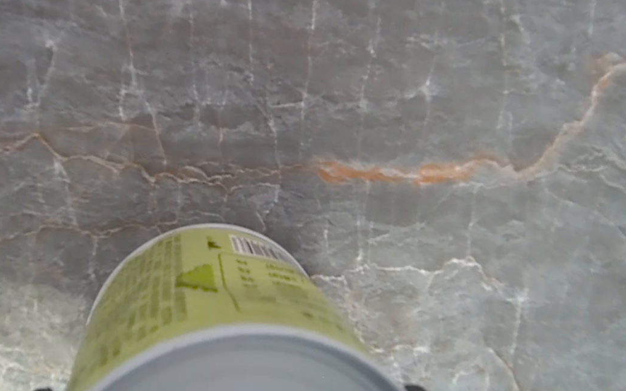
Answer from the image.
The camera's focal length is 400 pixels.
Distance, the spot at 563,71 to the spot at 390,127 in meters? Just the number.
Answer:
0.062
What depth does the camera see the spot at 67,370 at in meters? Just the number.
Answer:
0.111
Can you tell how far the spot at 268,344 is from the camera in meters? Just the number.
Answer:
0.064
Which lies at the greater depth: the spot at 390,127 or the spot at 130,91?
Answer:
spot at 390,127
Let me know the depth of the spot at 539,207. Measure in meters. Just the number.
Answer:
0.160
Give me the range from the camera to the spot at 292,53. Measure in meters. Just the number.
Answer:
0.119
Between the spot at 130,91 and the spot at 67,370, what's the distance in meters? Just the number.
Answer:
0.081
